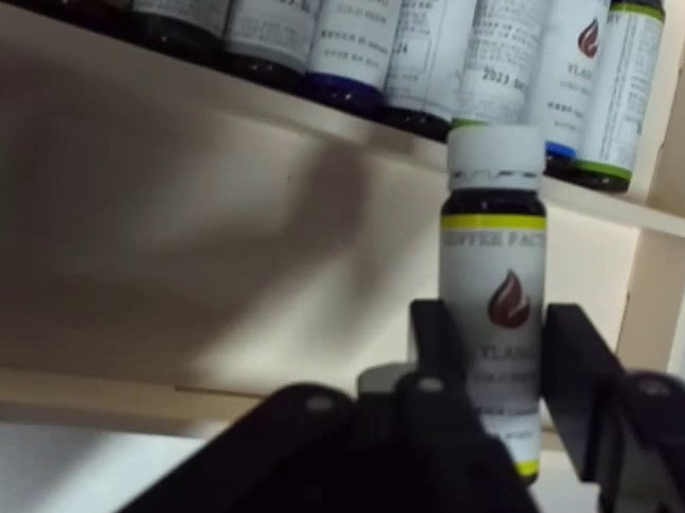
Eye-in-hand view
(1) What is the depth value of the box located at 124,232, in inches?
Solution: 8.3 in
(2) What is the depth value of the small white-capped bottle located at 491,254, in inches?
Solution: 6.3 in
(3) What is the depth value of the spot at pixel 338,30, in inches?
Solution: 8.2 in
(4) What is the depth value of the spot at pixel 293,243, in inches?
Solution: 9.1 in
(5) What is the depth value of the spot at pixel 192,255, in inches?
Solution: 8.6 in
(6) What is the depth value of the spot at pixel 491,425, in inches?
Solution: 6.4 in
